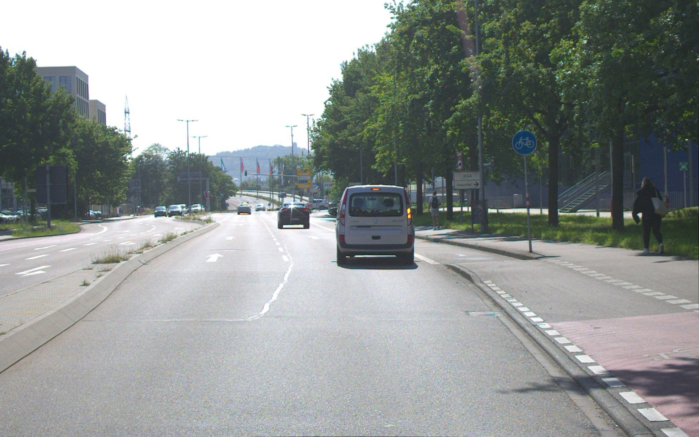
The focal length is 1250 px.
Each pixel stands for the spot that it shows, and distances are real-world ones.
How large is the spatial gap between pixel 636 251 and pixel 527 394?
62.1ft

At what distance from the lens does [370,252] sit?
27.9 m

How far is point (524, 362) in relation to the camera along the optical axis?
1142 centimetres

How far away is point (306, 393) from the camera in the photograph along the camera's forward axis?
9.57 meters

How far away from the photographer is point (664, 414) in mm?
8516

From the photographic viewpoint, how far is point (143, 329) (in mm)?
14345

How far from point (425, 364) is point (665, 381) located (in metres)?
2.31

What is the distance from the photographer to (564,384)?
10.1 meters

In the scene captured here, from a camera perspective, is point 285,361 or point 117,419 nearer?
point 117,419

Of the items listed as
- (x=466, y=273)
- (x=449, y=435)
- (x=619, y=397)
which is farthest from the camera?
(x=466, y=273)

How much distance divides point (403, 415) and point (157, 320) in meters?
7.26

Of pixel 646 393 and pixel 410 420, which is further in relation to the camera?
pixel 646 393

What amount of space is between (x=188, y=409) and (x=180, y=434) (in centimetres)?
100

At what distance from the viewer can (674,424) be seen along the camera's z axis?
8.16 m

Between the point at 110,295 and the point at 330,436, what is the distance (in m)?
10.5

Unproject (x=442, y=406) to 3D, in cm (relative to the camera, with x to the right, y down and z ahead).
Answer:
(70, 141, 920)

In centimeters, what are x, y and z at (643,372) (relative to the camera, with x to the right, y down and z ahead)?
(247, 131, 1039)

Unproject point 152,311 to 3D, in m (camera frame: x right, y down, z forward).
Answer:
(-2.58, 1.29, 16.54)

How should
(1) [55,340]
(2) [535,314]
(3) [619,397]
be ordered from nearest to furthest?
(3) [619,397] < (1) [55,340] < (2) [535,314]

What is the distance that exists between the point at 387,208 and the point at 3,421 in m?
19.4

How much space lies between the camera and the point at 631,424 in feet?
27.0

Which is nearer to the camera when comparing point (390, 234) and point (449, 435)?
point (449, 435)

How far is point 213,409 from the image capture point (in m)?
8.81
